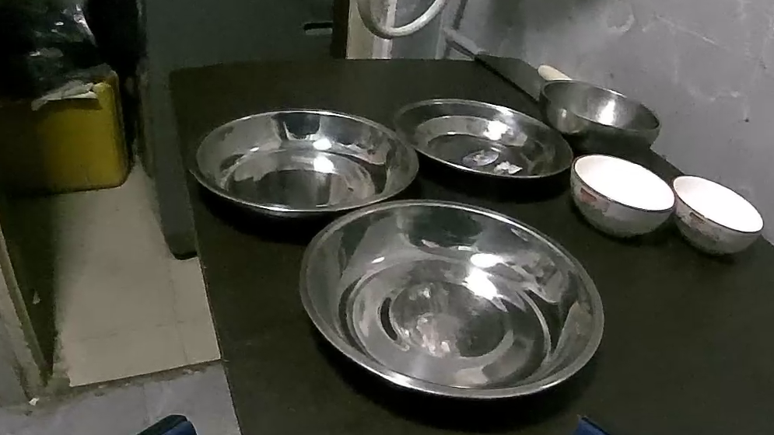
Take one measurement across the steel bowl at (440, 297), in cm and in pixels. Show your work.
Actual size ≈ 16.3 cm
Edges: (301, 270), (601, 330)
Size in the image = √((601 − 301)² + (330 − 270)²) = 306 px
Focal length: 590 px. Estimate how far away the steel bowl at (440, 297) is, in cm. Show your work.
Depth = focal length × actual size ÷ size in the image = 590 × 16.3 ÷ 306 = 31.4 cm
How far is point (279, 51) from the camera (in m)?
1.271
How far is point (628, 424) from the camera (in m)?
0.282
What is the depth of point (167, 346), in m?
1.275
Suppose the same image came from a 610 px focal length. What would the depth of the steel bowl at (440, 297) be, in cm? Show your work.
Depth = focal length × actual size ÷ size in the image = 610 × 16.3 ÷ 306 = 32.5 cm
